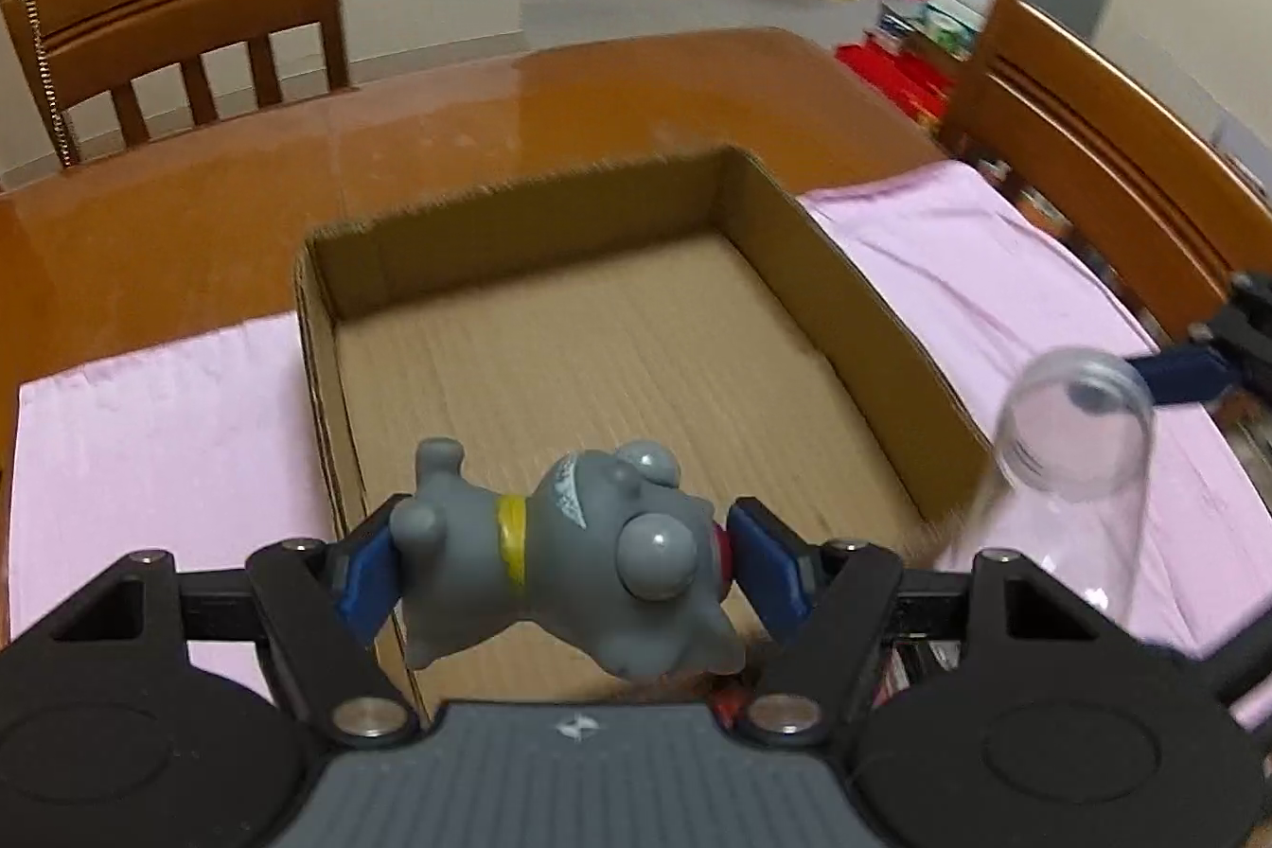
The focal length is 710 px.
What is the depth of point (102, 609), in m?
0.074
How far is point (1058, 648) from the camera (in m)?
0.059
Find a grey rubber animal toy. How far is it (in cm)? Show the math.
Pixel: (574, 547)
Endpoints: (396, 558), (721, 564)
Size in pixels = sqrt((721 - 396)^2 + (564 - 558)^2) = 325 px
True size ≈ 6.0 cm
Depth = focal length * true size / size in pixels = 710 * 6.0 / 325 = 13.1 cm
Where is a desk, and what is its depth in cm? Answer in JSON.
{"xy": [205, 178], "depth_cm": 47.0}
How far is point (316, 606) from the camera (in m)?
0.081
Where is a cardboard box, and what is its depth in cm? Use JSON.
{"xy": [585, 311], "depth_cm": 38.1}
